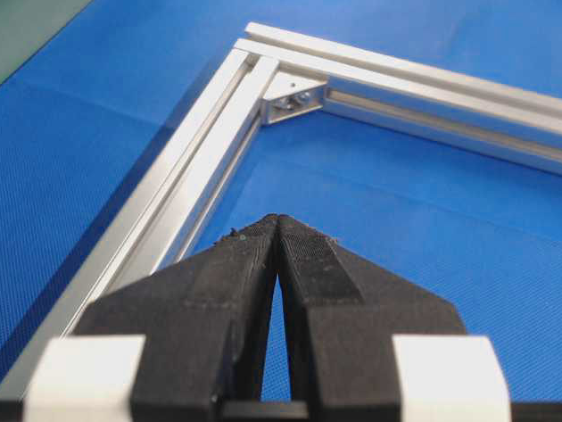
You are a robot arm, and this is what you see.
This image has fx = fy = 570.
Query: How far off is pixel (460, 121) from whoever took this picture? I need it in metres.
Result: It's about 0.328 metres away.
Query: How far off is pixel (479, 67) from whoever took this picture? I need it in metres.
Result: It's about 0.392 metres away.
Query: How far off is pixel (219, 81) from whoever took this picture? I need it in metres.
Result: It's about 0.320 metres away.
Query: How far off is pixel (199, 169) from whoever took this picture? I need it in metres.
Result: It's about 0.268 metres away.
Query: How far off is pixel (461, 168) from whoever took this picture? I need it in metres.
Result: It's about 0.328 metres away.
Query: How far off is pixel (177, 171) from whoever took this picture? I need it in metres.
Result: It's about 0.271 metres away.
